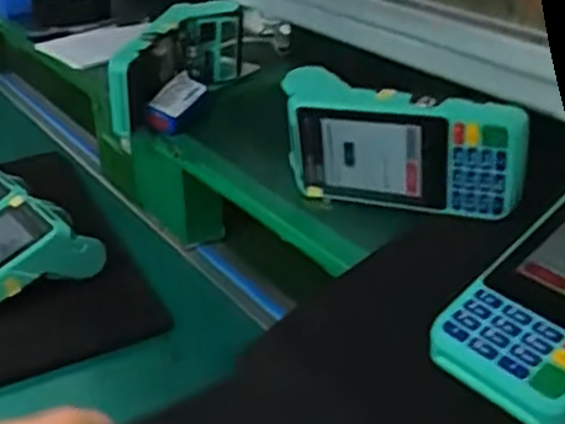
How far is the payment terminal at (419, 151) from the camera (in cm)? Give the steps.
Opposite edges: (288, 128), (527, 159)
True size ≈ 16.0 cm
Size in the image = √((527 - 288)² + (159 - 128)²) = 241 px
Focal length ≈ 730 px
Depth = focal length × true size / size in the image = 730 × 16.0 / 241 = 48.5 cm
